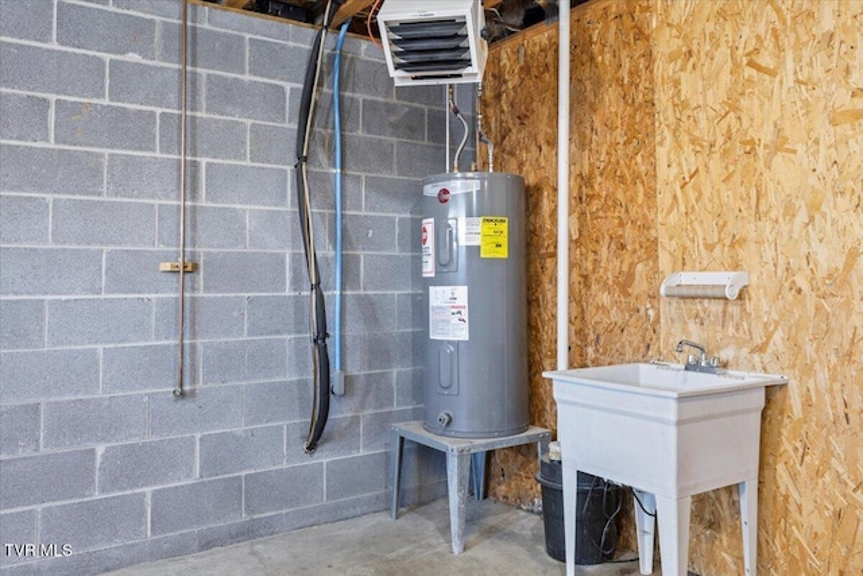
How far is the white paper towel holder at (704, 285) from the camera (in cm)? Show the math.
Edge pixels: (660, 285), (747, 285)
Actual size ≈ 30.0 cm
Size in pixels = 747 - 660 = 87 px
Focal length ≈ 640 px
Distance from the camera = focal length × actual size / size in pixels = 640 × 30.0 / 87 = 220.7 cm
